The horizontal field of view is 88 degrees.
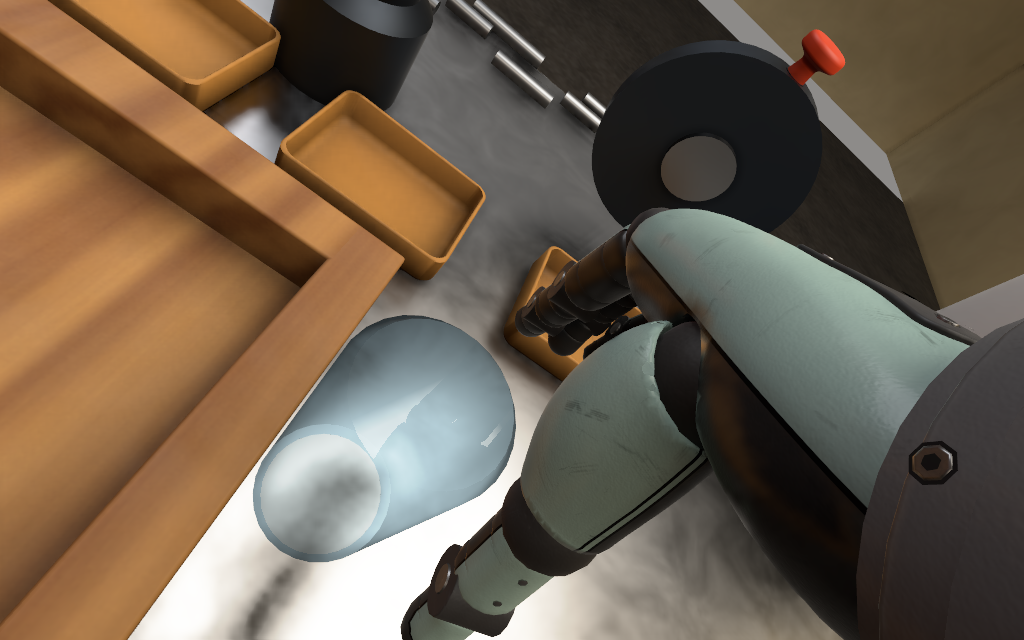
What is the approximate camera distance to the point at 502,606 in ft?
0.395

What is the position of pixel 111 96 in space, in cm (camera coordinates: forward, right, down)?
(23.4, -17.6, -9.8)

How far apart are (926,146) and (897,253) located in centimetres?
205.4

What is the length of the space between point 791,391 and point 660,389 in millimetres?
25

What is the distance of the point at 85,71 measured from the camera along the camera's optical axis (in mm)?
233

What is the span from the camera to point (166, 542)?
0.172m

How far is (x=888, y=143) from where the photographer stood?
585.9 cm

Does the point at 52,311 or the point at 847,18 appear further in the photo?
the point at 847,18

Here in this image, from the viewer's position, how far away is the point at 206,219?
265 mm

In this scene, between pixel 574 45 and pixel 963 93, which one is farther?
pixel 963 93

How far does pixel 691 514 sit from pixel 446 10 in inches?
20.44

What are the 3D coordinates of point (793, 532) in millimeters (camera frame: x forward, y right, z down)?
(62, 33, 25)

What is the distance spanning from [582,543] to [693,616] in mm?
311

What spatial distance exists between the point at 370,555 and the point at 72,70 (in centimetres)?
25.6

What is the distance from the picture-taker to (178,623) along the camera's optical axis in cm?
21.1

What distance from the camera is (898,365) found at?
60 mm

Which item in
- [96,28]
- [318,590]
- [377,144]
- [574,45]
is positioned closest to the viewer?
[318,590]

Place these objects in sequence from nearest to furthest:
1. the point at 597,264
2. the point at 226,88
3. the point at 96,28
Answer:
the point at 597,264 < the point at 96,28 < the point at 226,88

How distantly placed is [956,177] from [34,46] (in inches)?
254.45

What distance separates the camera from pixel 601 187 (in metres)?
0.458

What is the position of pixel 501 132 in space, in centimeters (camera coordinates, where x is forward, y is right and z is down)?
(49.0, -1.0, -17.3)

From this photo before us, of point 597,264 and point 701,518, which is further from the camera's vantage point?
point 701,518

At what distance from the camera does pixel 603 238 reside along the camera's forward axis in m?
0.500
